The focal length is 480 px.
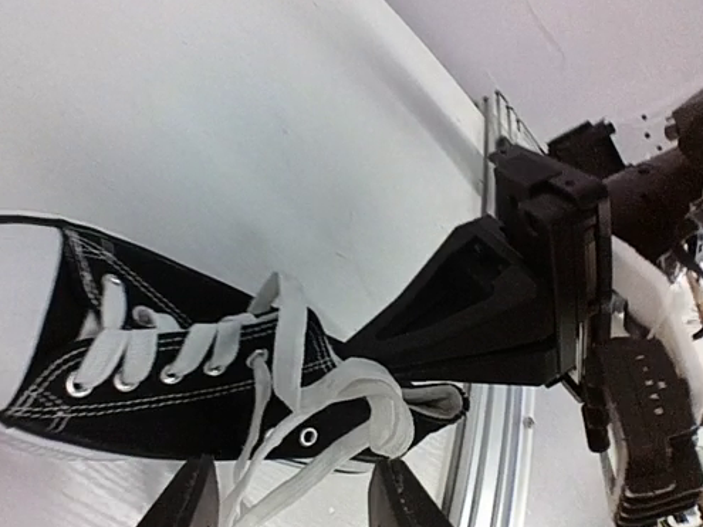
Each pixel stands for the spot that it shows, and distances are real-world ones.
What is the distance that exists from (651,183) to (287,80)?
0.260 meters

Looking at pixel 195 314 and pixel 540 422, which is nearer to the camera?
pixel 195 314

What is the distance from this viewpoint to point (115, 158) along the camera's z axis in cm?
21.4

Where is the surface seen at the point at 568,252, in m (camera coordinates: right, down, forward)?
(0.073, -0.003, 0.152)

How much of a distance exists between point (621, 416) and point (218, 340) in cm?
12.8

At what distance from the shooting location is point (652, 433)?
0.100m

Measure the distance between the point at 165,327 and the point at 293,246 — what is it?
133 mm

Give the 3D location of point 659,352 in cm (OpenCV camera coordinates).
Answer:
(9.1, 2.7, 12.2)

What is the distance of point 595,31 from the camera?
0.551 metres

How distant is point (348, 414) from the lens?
0.691 ft

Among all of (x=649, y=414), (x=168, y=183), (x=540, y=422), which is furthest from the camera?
(x=540, y=422)

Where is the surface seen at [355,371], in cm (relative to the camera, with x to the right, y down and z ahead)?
(0.2, 3.7, 16.2)

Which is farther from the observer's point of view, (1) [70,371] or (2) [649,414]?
(1) [70,371]

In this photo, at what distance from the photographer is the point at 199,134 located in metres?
0.260

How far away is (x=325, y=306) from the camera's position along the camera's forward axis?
0.286m

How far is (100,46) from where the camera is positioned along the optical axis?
0.227m

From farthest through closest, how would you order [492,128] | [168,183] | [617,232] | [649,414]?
[492,128], [168,183], [617,232], [649,414]

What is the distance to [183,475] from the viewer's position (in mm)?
82

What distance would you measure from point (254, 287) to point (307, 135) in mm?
132

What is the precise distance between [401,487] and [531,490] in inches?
13.95

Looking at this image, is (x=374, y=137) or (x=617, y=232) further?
(x=374, y=137)

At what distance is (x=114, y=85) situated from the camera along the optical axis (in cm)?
22.6

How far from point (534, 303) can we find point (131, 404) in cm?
14.2
